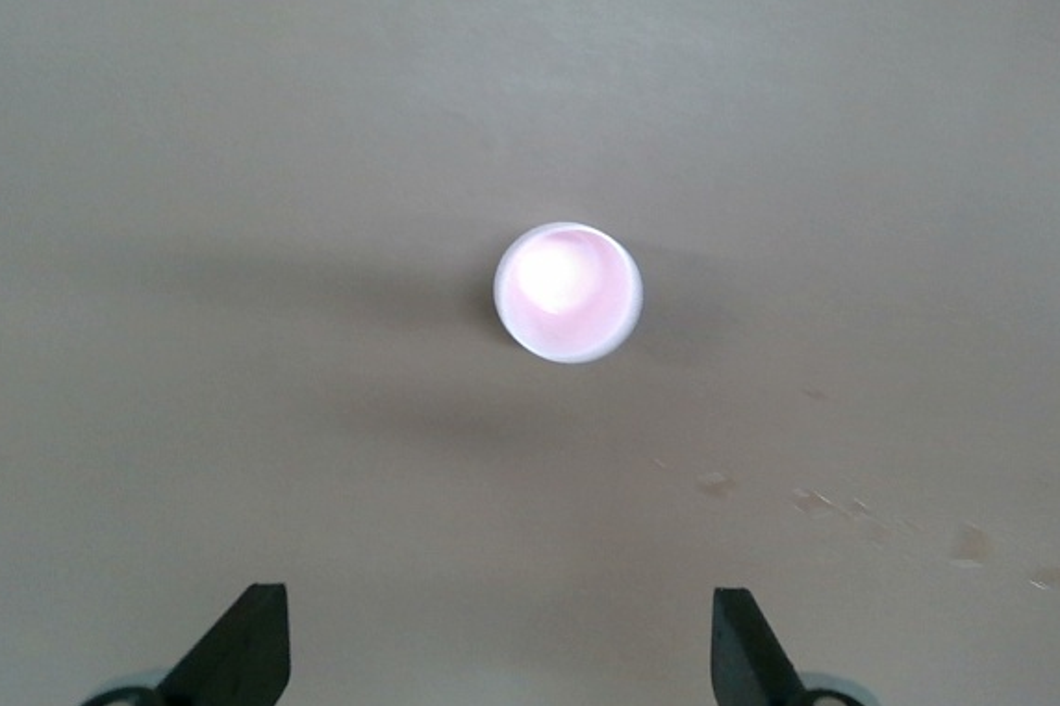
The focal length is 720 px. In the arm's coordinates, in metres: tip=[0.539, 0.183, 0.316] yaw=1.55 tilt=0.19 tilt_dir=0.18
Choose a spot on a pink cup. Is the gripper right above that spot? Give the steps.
Pink cup: pixel (566, 282)
Going straight down, the gripper lands at: (512, 317)
Error right in the image ≈ 0.033 m
Error up in the image ≈ 0.014 m
Image right, in the arm's axes = (cos(yaw), sin(yaw)) = (cos(1.55), sin(1.55)) = (0.021, 1.000)
Image up, in the arm's axes = (-sin(yaw), cos(yaw)) = (-1.000, 0.021)
Move = error right · image right + error up · image up = 0.033 · (0.021, 1.000) + 0.014 · (-1.000, 0.021) = (-0.013, 0.033) m
Goal = tip + move = (0.539, 0.183) + (-0.013, 0.033) = (0.526, 0.216) m
Distance to move = √((-0.013)² + 0.033²) = 0.035 m
Lined up (within 0.02 m)? 0.035 ≥ 0.02, so no
